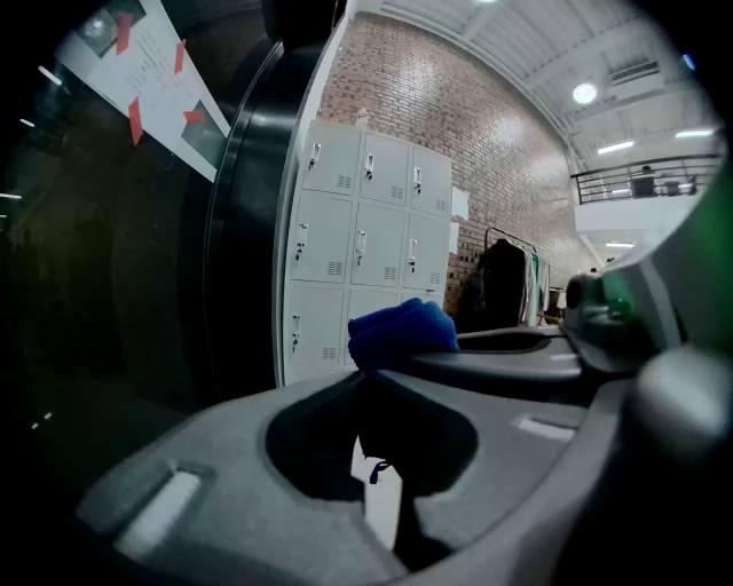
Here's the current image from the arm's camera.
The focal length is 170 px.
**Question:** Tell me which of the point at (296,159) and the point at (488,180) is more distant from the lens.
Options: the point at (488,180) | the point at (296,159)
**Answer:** the point at (488,180)

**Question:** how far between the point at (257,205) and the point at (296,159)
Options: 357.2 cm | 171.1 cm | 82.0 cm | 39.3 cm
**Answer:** 39.3 cm

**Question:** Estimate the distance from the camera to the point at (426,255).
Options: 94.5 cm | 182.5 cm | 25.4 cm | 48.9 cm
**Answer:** 94.5 cm

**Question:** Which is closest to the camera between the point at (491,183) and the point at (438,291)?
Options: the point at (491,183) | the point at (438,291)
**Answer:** the point at (438,291)

